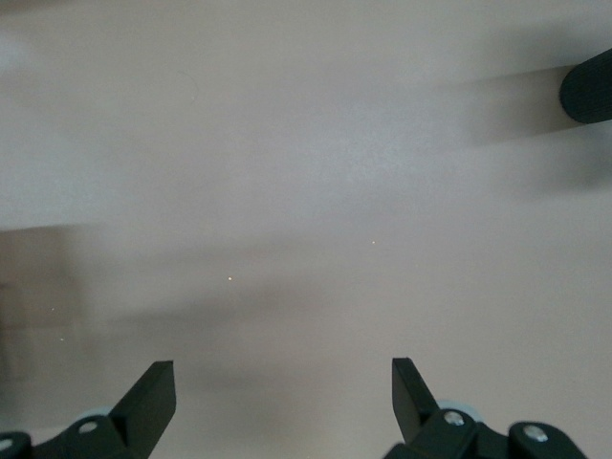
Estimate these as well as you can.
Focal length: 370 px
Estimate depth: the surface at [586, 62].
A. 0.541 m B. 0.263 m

A

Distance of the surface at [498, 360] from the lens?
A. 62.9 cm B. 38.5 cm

A

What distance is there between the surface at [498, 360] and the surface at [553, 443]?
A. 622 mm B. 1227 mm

A

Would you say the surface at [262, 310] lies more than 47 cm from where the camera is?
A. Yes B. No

A

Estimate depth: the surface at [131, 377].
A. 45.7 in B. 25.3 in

B

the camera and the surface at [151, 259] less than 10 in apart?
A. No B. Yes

A

